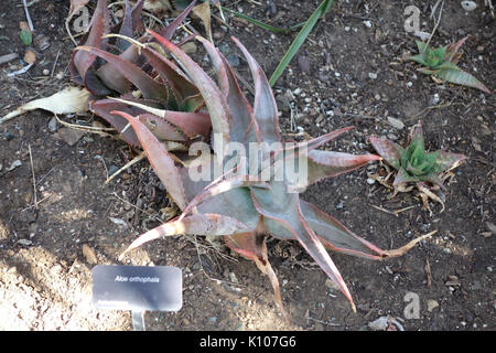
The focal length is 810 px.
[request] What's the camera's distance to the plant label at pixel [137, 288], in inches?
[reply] 31.1
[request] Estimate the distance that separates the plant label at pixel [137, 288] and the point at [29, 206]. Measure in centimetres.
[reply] 19.7
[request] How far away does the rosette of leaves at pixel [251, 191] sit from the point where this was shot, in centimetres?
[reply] 85.1
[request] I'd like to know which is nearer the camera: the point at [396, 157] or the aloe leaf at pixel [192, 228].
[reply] aloe leaf at pixel [192, 228]
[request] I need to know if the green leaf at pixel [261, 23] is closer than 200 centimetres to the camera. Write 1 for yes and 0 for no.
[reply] 1
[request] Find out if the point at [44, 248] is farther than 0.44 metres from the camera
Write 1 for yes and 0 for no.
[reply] 1
